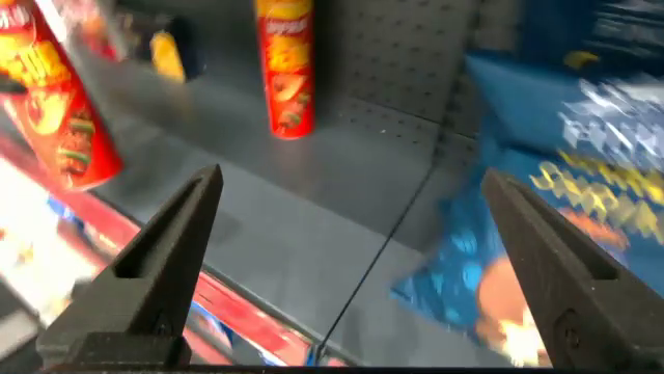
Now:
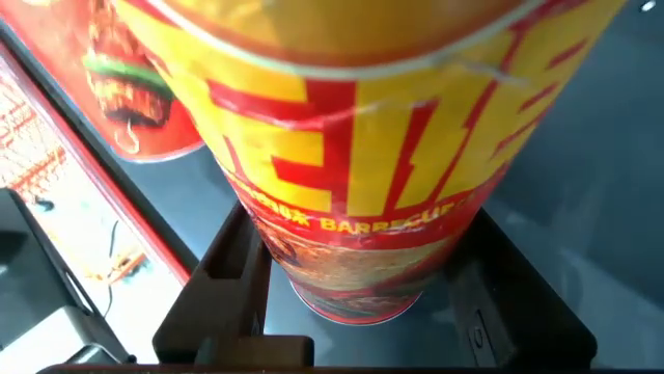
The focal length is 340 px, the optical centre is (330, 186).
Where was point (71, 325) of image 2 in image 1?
[24, 320]
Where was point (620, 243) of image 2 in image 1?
[325, 184]
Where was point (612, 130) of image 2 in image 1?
[328, 145]
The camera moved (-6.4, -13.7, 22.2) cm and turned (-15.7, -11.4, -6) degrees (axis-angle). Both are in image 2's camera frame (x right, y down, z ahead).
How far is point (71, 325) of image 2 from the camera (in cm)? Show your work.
In image 1: (24, 320)
Lens distortion: small
With the camera's turn undone = (24, 320) rotated by (15.7, 11.4, 6) degrees = (135, 187)
Parallax in y = 187 - 325 = -138 px
Pixels from centre = 187 - 186 = 1 px
Depth = (focal length * move down - pixels from centre * move ahead) / parallax = (340 * (-13.7) - 1 * 22.2) / (-138) = (-4658 - 22.2) / (-138) = -4680.2 / (-138) = 33.9 cm
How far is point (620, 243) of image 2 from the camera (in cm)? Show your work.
In image 1: (325, 184)
Lens distortion: small
With the camera's turn undone = (325, 184) rotated by (15.7, 11.4, 6) degrees = (400, 90)
Parallax in x = 400 - 620 = -220 px
Pixels from centre = 400 - 330 = 70 px
Depth = (focal length * move right - pixels from centre * move ahead) / parallax = (340 * (-6.4) - 70 * 22.2) / (-220) = (-2176 - 1554) / (-220) = -3730 / (-220) = 17.0 cm
